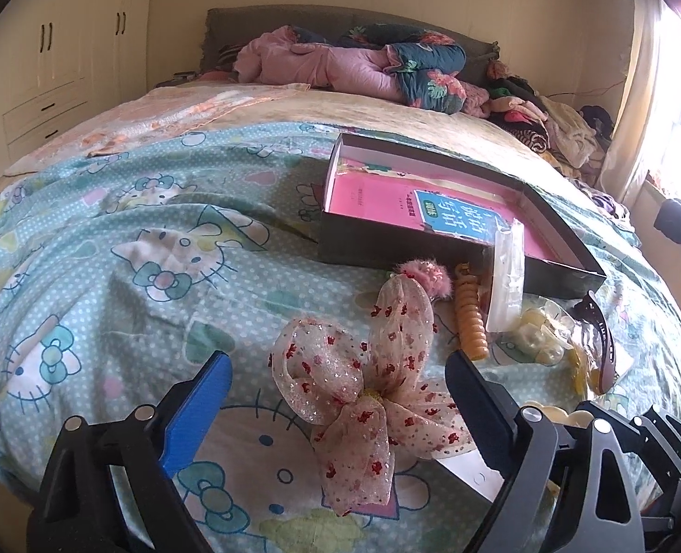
<question>Ranking point column 321, row 147 and point column 502, row 73 by distance from the camera, which comes out farther?</question>
<answer>Point column 502, row 73.</answer>
<question>Tell me whether point column 558, row 195 is closer to the camera than point column 410, row 319.</question>
<answer>No.</answer>
<question>Which of the two, point column 167, row 160 or point column 172, row 319, is further from the camera?</question>
<answer>Point column 167, row 160.</answer>
<question>is point column 436, row 298 further away than 38 cm from cam</question>
<answer>No.</answer>
